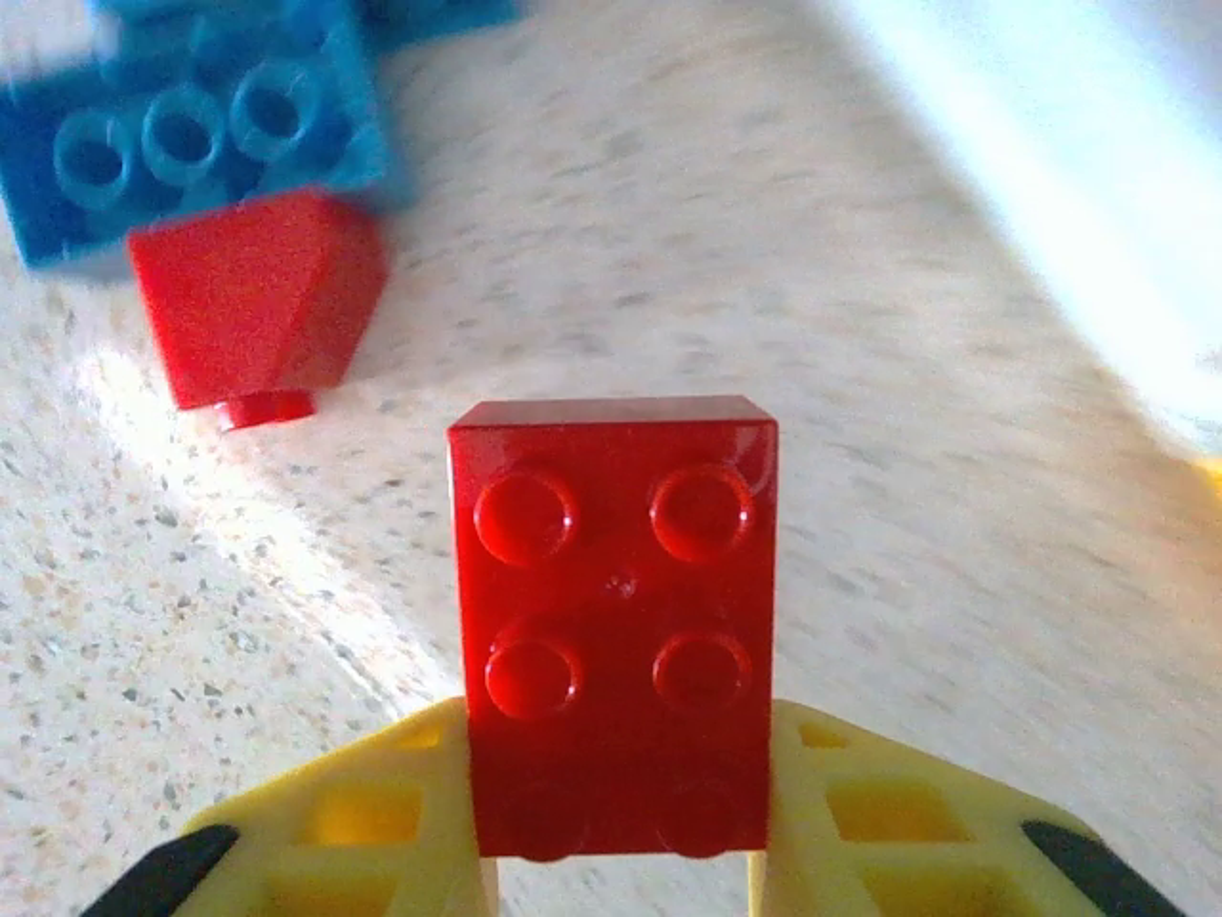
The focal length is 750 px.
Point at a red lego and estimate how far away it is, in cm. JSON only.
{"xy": [613, 623], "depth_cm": 7.0}
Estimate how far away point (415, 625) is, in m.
0.155
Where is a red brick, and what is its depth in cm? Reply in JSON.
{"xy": [260, 297], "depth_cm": 11.8}
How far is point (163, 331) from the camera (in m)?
0.119
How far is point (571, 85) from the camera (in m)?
0.142
